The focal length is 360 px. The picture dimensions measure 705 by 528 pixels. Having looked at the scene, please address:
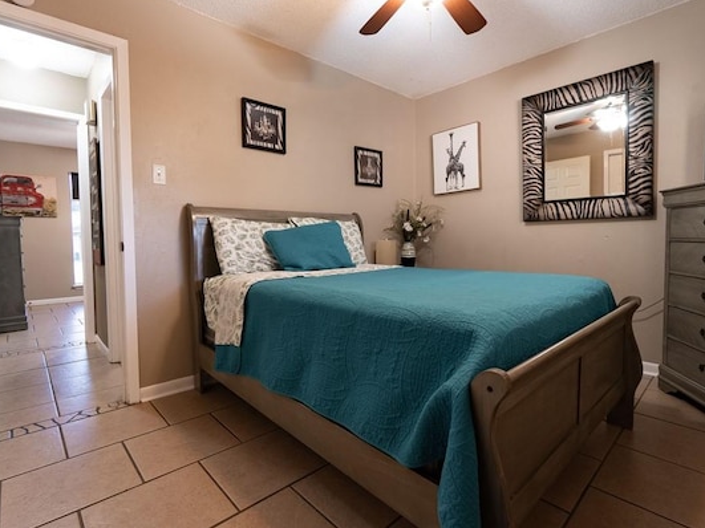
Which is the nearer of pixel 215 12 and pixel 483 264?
pixel 215 12

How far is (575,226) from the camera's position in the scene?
8.73 ft

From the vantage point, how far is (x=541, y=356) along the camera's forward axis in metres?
0.94

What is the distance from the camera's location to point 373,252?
3.48m

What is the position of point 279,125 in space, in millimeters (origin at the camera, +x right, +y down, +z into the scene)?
(-541, -1041, 2704)

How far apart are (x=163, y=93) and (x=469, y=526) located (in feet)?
8.42

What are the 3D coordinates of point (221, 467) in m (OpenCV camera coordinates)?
(-0.54, 0.84, 1.52)

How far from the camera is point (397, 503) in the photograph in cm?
102

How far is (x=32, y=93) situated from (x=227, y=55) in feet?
6.48

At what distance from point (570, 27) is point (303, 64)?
1947 mm

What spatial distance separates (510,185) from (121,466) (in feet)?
10.2

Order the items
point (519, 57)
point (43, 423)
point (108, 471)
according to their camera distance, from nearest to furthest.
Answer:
point (108, 471) < point (43, 423) < point (519, 57)

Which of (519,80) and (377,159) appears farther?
(377,159)

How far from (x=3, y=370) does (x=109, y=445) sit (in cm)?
169

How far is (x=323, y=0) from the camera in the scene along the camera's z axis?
2176mm

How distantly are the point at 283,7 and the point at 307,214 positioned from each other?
4.48 ft

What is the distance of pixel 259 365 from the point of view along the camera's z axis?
1631 mm

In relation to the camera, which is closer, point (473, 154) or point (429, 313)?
point (429, 313)

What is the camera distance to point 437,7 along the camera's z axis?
2.19 meters

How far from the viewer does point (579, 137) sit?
2571mm

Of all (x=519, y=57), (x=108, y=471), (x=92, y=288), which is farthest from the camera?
(x=92, y=288)

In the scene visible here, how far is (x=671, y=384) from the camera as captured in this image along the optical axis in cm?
201

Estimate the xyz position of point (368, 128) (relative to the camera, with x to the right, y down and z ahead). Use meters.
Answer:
(0.16, -1.27, 3.33)
